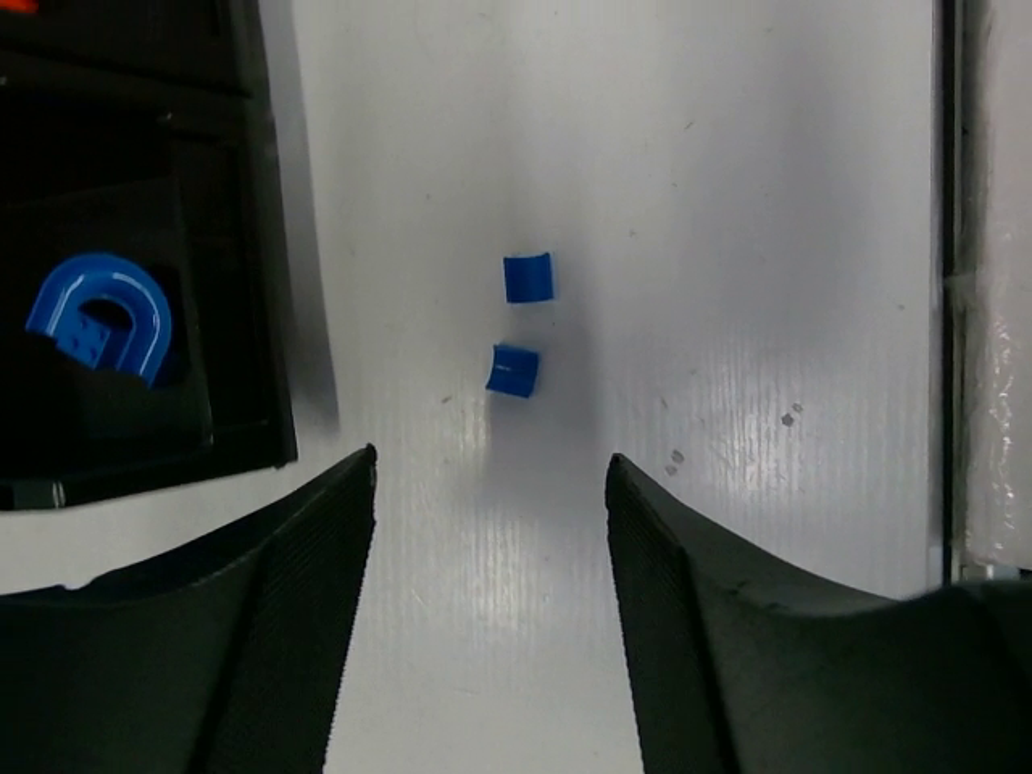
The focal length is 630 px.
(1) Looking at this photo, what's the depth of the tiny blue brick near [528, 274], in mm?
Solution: Depth: 219 mm.
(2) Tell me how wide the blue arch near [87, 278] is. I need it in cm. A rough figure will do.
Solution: About 5 cm across.
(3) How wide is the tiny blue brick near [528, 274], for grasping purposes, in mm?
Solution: Approximately 16 mm.
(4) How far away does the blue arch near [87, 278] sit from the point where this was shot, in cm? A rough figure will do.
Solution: It's roughly 22 cm from the lens.
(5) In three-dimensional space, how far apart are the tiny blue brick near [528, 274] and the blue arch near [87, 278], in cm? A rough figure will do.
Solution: That's roughly 16 cm.
